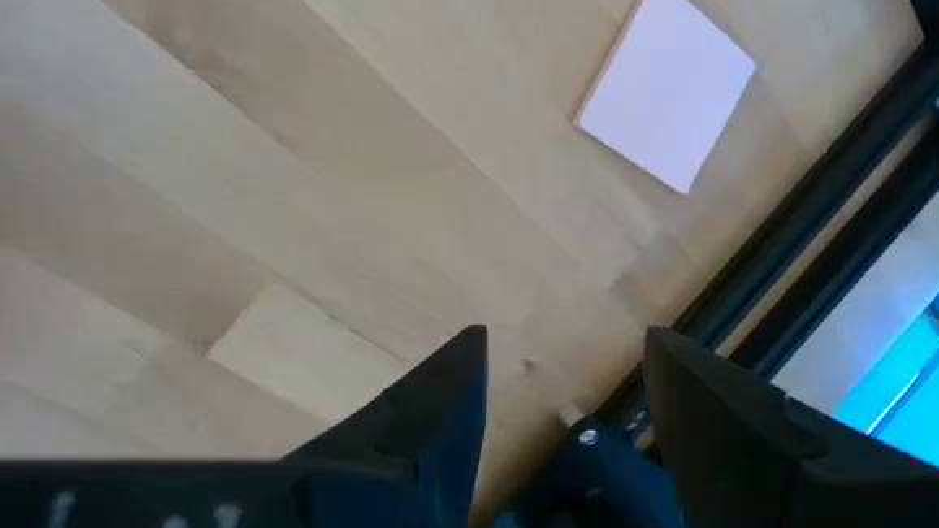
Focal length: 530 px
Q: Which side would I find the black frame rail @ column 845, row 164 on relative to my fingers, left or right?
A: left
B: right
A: B
